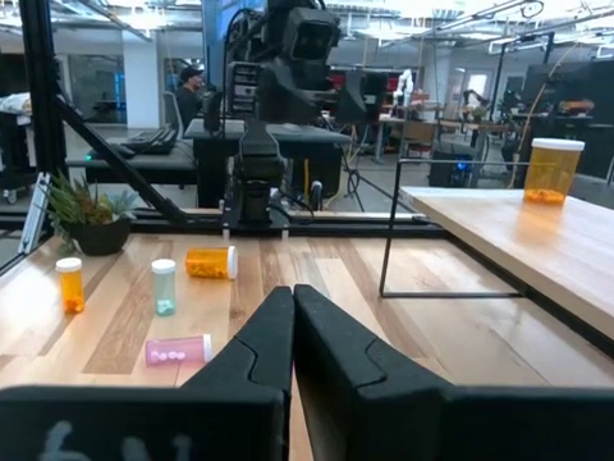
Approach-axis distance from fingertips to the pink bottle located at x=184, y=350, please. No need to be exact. 10 inches
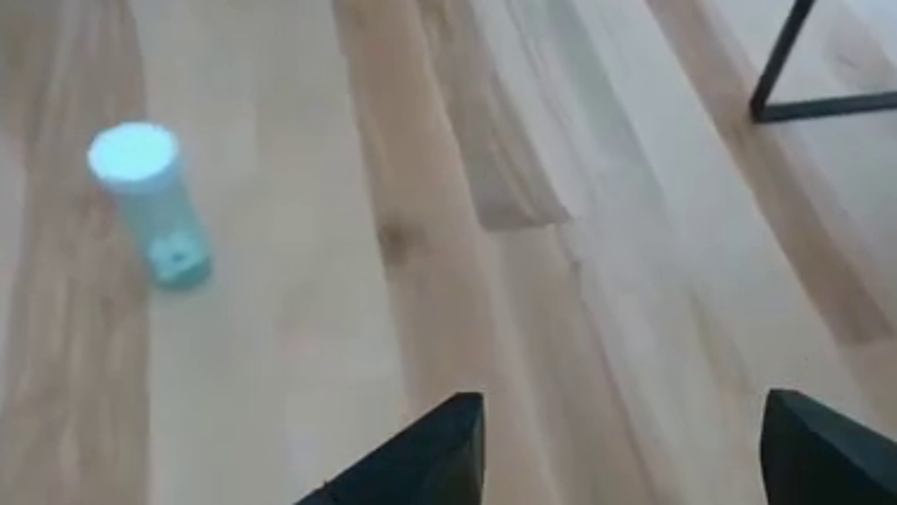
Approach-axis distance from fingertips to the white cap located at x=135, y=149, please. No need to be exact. 6 inches
